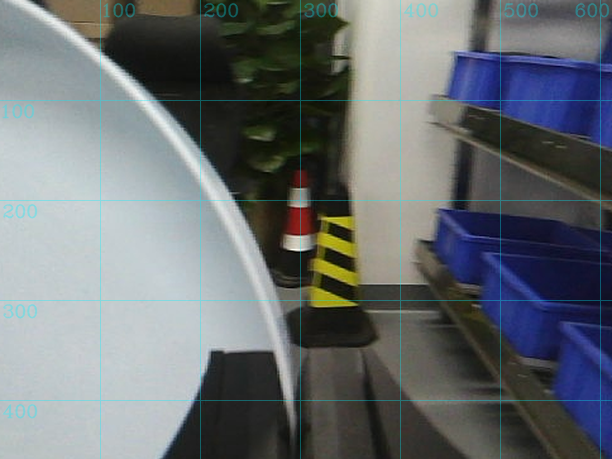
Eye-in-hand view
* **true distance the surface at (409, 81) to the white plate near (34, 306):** 2.38 m
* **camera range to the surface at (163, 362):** 0.14 m
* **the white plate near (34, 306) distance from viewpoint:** 0.15 m
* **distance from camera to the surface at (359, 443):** 0.09 m
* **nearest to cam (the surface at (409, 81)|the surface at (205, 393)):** the surface at (205, 393)
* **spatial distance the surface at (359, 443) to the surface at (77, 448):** 0.09 m
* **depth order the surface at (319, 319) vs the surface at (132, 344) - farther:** the surface at (319, 319)
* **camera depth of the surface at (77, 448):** 0.15 m
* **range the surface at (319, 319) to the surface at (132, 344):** 2.24 m
